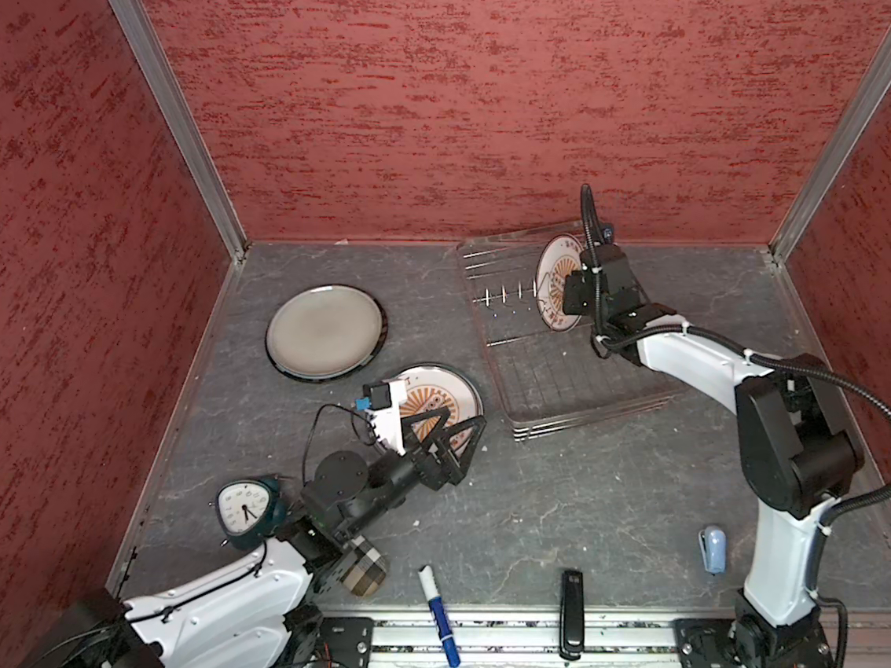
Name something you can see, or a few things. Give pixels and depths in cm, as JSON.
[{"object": "dark striped rim plate", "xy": [320, 333], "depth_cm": 105.5}, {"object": "plain cream white plate", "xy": [322, 332], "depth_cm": 105.7}, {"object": "green alarm clock", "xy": [251, 510], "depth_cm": 83.3}, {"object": "plaid glasses case", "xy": [364, 574], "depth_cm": 78.4}, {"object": "black remote stick", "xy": [571, 584], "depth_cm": 78.3}]
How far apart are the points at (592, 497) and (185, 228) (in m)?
0.881
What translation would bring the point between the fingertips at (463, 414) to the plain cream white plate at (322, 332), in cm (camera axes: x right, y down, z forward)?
-27.3, -9.4, 28.5
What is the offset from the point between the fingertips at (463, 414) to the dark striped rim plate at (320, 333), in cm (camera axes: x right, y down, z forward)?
-27.6, -9.3, 28.3
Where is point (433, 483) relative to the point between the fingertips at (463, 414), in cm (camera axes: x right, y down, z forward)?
-3.4, 6.8, -8.1
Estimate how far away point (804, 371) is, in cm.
56.4
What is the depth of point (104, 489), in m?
0.852
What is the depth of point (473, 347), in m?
1.072
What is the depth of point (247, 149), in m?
1.098
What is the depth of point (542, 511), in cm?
87.7
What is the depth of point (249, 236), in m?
1.282
